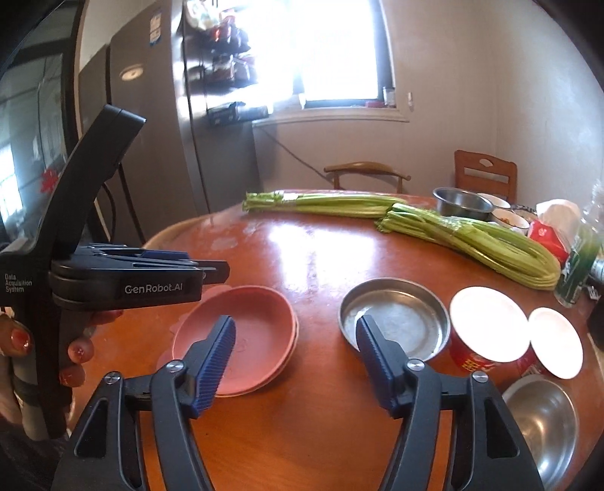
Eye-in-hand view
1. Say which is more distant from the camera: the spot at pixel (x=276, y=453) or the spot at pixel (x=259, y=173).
The spot at pixel (x=259, y=173).
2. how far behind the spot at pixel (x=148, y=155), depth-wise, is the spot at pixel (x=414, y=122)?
~242 millimeters.
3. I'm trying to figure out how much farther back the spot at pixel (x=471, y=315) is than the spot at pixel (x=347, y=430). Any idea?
~44 millimeters.
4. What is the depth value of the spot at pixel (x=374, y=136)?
~1130 millimeters.
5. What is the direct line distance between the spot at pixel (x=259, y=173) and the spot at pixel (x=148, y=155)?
~749 millimeters.
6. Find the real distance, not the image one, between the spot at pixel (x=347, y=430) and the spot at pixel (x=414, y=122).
~1391 millimeters.
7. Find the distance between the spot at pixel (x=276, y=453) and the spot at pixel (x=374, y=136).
~1377 millimeters.
